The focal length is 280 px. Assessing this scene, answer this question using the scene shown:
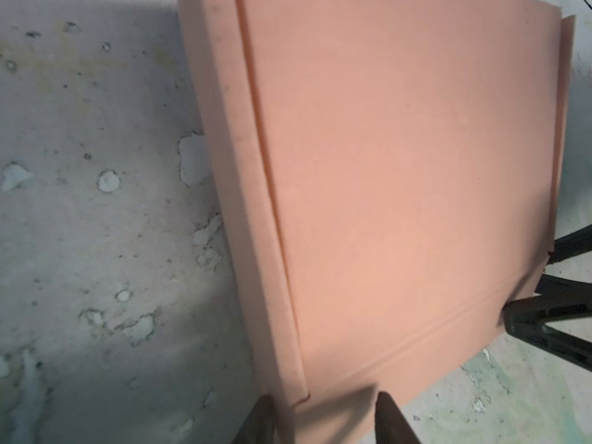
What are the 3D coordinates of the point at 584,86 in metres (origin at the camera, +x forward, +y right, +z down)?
(0.299, 0.323, -0.141)

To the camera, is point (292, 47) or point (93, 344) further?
point (93, 344)

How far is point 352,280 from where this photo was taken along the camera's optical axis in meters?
0.08

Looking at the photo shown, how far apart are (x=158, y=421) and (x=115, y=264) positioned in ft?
0.17

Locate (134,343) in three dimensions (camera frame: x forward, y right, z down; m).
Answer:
(0.097, -0.053, 0.038)

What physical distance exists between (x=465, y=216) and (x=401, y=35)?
0.213 feet

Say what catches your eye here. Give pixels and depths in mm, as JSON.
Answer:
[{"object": "box", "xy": [389, 163], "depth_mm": 88}]

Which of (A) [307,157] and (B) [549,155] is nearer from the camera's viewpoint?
(A) [307,157]

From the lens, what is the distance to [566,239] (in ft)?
0.45

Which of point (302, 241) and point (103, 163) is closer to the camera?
point (302, 241)

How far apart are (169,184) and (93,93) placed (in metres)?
0.04

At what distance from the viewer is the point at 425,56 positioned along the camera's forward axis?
9.3 centimetres

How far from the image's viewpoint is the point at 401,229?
9.1 cm

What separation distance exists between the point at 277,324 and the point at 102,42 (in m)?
0.12

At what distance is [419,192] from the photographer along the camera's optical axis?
95mm

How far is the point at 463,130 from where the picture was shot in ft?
0.34

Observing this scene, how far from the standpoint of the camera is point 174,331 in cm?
10.2

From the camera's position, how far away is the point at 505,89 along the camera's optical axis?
0.11 m
